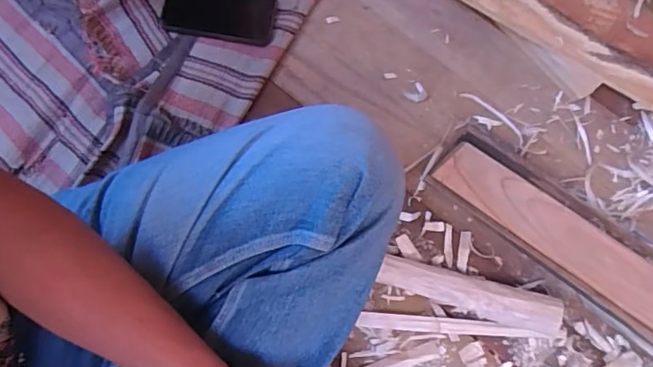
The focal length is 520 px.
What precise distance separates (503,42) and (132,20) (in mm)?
504

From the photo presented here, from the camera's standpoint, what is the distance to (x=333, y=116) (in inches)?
16.95

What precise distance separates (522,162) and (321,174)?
0.329m

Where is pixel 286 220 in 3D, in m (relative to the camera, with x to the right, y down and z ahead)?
(-0.032, 0.029, 0.409)

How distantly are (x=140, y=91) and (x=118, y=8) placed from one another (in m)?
0.133

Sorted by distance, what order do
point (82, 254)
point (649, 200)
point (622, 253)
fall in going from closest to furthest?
point (82, 254) → point (622, 253) → point (649, 200)

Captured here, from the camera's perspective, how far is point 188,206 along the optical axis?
0.425 m

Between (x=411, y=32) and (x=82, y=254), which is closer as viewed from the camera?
(x=82, y=254)

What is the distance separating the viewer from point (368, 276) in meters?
0.477

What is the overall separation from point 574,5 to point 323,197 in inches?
19.82

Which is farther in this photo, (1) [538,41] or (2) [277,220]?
(1) [538,41]

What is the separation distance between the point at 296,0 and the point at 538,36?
319mm

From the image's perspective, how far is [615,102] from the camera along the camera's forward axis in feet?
2.298

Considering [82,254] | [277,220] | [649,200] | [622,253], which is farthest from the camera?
[649,200]

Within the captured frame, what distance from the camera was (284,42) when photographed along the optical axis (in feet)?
2.285

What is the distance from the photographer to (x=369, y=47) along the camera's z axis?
0.717 metres

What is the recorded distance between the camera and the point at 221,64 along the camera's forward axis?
2.239 feet

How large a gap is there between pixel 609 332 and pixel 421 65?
1.321ft

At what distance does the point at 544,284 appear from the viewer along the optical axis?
651mm

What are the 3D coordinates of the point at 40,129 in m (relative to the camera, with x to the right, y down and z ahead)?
(-0.366, -0.069, 0.650)

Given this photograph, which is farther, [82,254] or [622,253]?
[622,253]

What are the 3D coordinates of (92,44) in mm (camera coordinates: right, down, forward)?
(-303, -180, 659)

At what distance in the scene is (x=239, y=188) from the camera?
41.5cm
